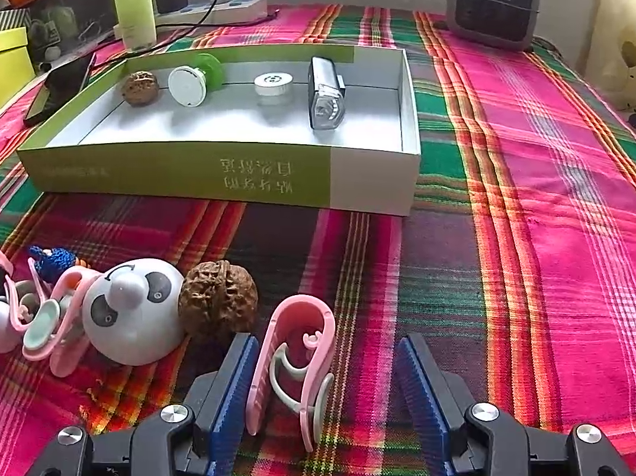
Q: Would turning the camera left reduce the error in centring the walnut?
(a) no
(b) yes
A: b
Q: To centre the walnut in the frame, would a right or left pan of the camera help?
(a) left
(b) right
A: a
